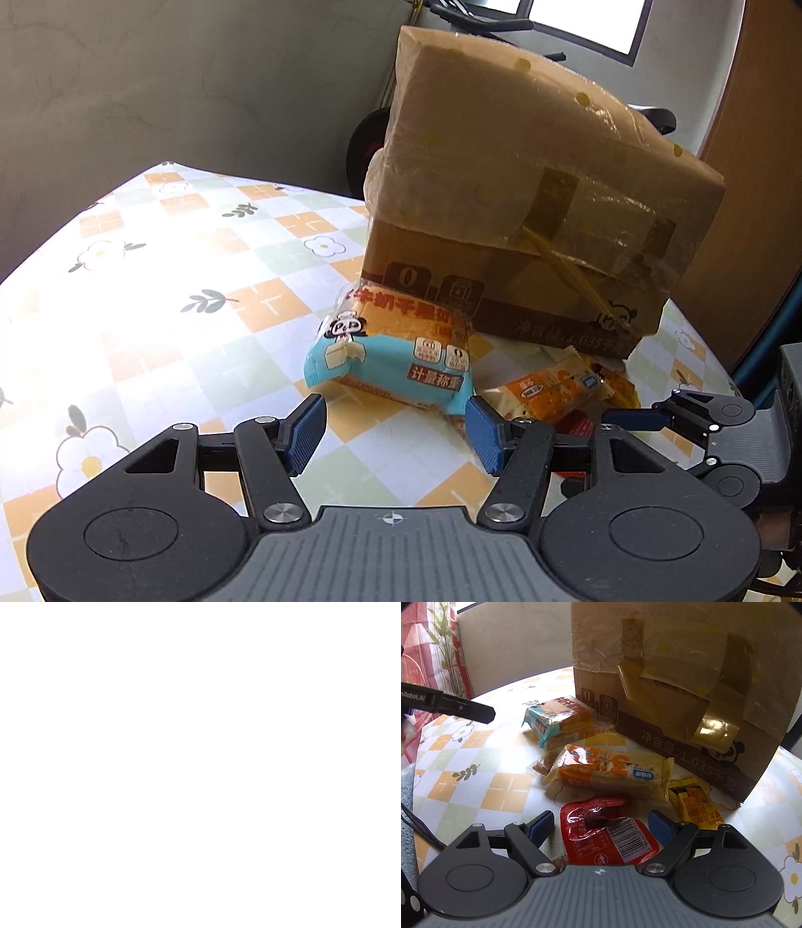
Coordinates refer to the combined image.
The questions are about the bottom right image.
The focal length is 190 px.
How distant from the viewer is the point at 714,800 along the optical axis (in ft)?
0.60

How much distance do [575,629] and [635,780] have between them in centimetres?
23.2

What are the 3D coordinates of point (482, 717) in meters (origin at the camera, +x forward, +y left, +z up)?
(0.153, 0.118, 0.052)

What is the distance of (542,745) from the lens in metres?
0.22

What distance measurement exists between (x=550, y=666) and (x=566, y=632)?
0.25 metres

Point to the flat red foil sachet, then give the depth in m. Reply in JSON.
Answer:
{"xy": [606, 833], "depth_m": 0.143}

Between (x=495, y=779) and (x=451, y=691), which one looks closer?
(x=495, y=779)

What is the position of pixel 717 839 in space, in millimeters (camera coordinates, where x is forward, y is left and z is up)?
(69, -53, -32)

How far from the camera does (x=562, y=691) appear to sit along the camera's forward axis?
426 mm

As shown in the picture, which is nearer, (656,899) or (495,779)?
(656,899)

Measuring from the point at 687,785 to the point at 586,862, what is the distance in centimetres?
13.4

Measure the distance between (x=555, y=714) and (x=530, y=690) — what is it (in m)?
0.29

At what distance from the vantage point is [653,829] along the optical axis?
0.12 meters

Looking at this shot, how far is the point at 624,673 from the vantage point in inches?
6.18

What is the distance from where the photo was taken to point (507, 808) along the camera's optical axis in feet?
0.59

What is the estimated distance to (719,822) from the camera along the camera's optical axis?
0.499 ft

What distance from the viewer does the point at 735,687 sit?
0.12 meters

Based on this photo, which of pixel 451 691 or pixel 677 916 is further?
pixel 451 691
